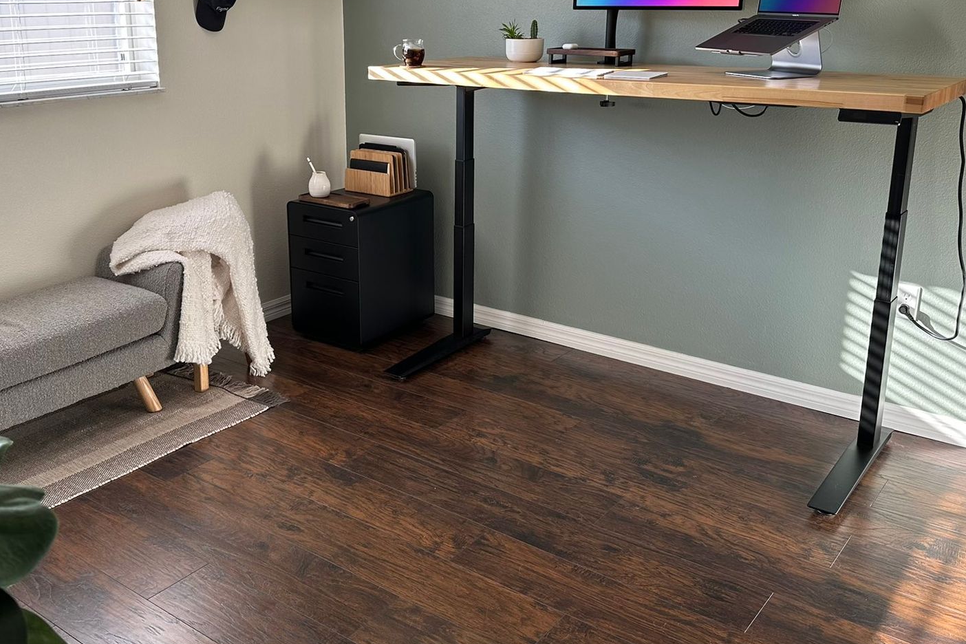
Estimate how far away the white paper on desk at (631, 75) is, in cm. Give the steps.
Edge pixels: (603, 74), (667, 74)
True span ≈ 19.5 cm
Span in pixels = 667 − 603 = 64 px
Focal length ≈ 970 px
Distance = focal length × true span ÷ span in pixels = 970 × 19.5 ÷ 64 = 295.5 cm
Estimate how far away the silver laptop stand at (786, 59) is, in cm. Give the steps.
Edge pixels: (726, 74), (819, 32)
True span ≈ 30.8 cm
Span in pixels = √((819 − 726)² + (74 − 32)²) = 102 px
Distance = focal length × true span ÷ span in pixels = 970 × 30.8 ÷ 102 = 292.9 cm
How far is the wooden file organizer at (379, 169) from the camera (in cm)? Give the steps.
Edge pixels: (345, 171), (411, 172)
True span ≈ 27.5 cm
Span in pixels = √((411 − 345)² + (172 − 171)²) = 66 px
Distance = focal length × true span ÷ span in pixels = 970 × 27.5 ÷ 66 = 404.2 cm
